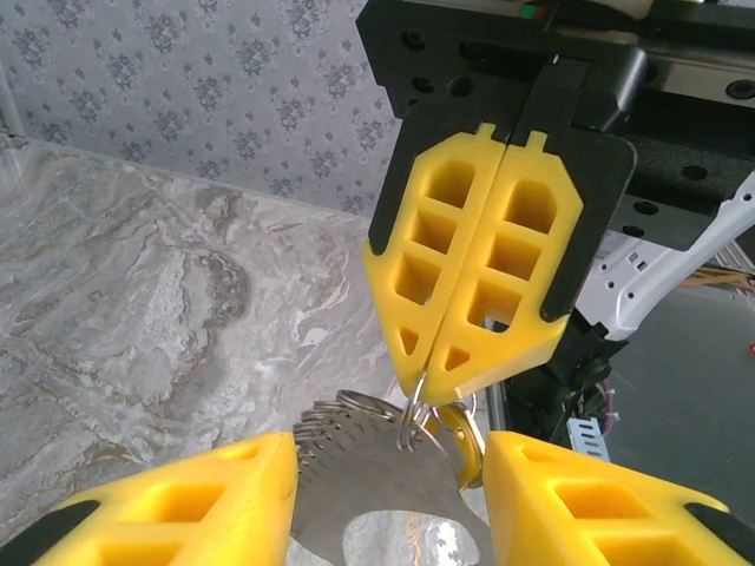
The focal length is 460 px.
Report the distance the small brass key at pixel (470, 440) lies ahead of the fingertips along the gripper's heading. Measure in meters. about 0.021 m
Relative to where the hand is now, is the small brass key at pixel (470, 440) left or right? right
